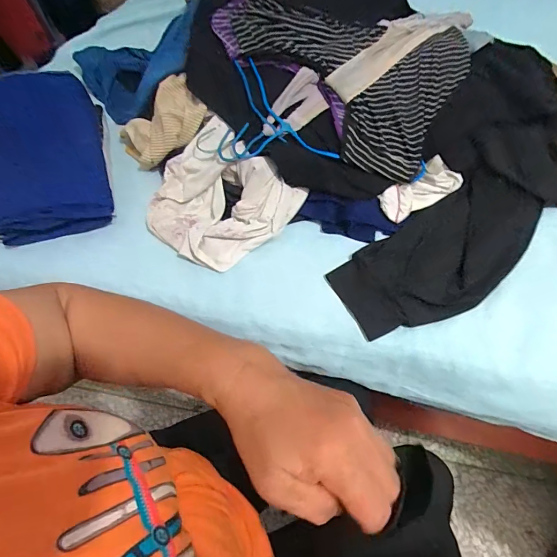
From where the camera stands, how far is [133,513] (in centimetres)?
25.9

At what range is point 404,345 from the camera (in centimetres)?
48.4

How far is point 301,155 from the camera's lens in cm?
58.5

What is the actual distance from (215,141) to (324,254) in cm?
25.0

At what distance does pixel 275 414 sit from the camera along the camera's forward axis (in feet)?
0.795

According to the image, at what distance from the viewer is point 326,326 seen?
503 millimetres

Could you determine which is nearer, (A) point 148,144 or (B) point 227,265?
(B) point 227,265

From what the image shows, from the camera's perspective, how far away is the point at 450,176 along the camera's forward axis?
1.980ft

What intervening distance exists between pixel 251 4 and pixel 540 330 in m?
0.648

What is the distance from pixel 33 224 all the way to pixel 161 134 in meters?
0.246

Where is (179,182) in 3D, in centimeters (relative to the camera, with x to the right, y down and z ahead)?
(-16.0, -15.5, 62.2)

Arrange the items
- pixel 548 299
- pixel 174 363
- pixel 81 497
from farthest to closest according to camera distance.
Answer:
pixel 548 299, pixel 174 363, pixel 81 497

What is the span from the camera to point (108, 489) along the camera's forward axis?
0.255 metres

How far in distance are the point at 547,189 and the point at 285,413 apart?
607 millimetres

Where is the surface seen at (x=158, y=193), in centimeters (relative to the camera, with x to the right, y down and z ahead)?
(-18.8, -13.4, 60.0)

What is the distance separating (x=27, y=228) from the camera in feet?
1.806

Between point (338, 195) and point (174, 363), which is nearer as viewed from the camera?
point (174, 363)

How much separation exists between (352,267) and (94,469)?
0.394 meters

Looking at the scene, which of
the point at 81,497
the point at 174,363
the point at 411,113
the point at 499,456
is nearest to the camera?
the point at 81,497

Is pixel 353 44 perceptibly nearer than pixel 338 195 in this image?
No

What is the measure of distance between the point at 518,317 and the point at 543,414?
0.397 feet

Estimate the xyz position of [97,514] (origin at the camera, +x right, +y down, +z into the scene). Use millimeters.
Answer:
(-113, 147, 239)

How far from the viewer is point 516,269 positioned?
52.4 cm
